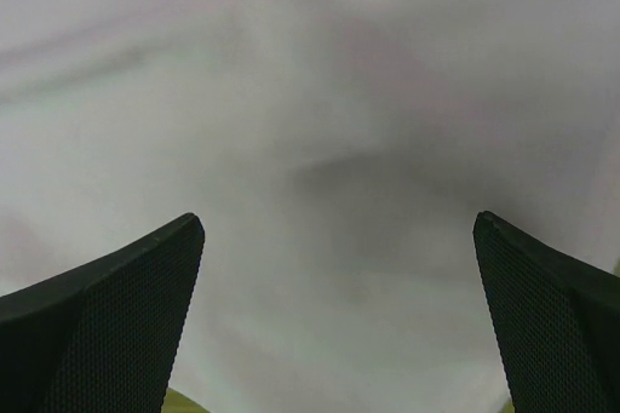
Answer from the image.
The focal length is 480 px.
<question>Does the direction the gripper faces take it within 10 millimeters of the fabric at (336, 62)?</question>
<answer>No.</answer>
<question>Estimate the distance between the camera and the fabric at (336, 62). Measure in mm.</question>
<answer>164</answer>
